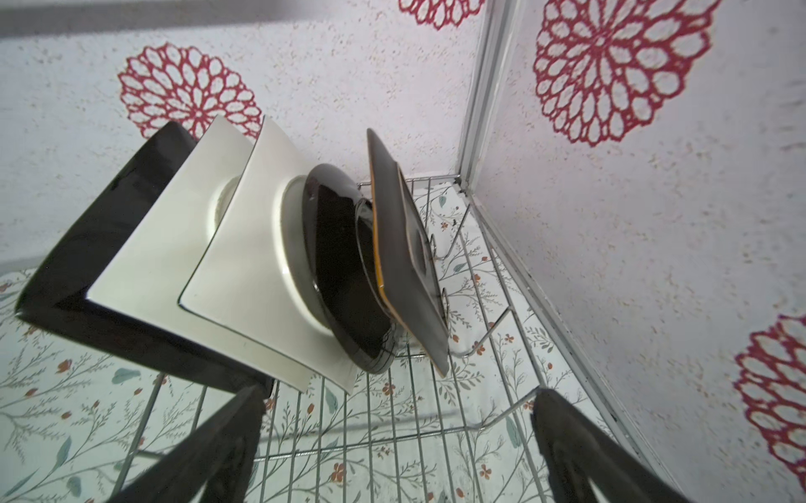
Would a gripper entering from the left border of the photo reach the dark plate at x=155, y=353 sooner than one entering from the right border? Answer: yes
If the robot turns its camera a little to the left, does the dark plate at x=155, y=353 move toward the middle of the view? Answer: yes
If this photo were printed on thin paper, held up to a light and viewed from the back, on which side would the white plate at x=138, y=287 be: left or right? Answer: right
